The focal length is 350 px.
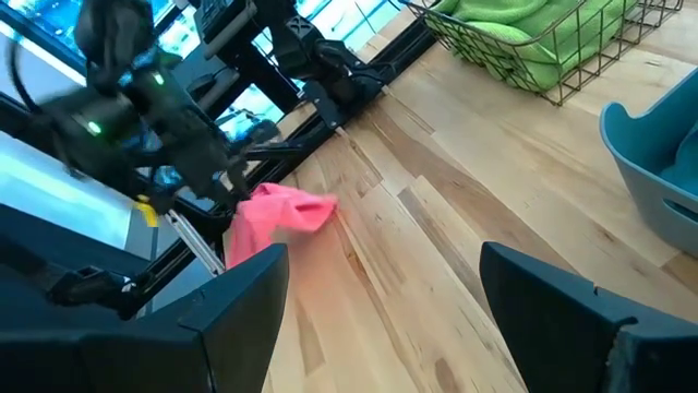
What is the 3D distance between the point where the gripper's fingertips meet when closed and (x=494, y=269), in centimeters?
3.0

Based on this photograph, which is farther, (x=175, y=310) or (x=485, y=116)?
(x=485, y=116)

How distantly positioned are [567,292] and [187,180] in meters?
0.422

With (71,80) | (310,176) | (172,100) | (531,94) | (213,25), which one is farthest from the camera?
(71,80)

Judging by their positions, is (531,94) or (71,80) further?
(71,80)

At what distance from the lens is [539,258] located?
33.6 centimetres

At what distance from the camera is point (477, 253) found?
374 millimetres

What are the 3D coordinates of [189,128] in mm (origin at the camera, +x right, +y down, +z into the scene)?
(-185, -77, 392)

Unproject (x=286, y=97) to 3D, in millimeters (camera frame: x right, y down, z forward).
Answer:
(-200, -286, 1018)

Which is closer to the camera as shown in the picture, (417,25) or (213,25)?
(417,25)

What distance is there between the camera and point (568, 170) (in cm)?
36.3

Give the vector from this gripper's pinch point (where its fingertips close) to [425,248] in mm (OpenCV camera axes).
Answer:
(72, 41, 305)

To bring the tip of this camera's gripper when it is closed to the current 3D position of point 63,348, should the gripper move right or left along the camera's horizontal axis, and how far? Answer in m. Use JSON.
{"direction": "left", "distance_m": 0.039}

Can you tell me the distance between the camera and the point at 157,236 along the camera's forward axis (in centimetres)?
300.4

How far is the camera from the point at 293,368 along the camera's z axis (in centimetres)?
43.1

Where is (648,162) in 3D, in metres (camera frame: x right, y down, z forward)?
(0.251, -0.030, 0.300)

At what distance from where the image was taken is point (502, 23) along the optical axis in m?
0.431

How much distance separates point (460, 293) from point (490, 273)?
11.11 inches

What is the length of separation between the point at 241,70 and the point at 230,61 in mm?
35

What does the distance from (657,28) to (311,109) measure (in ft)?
1.789

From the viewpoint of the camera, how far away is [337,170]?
585 millimetres

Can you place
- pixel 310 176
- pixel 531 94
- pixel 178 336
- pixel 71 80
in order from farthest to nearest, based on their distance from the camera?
pixel 71 80
pixel 310 176
pixel 531 94
pixel 178 336

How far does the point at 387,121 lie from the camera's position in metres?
0.576

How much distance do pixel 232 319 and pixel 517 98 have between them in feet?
1.541

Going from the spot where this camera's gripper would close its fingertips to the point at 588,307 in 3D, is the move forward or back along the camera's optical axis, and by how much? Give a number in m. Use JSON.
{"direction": "back", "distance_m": 0.044}

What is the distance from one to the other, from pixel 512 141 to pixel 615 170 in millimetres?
113

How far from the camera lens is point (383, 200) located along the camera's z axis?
49.2 centimetres
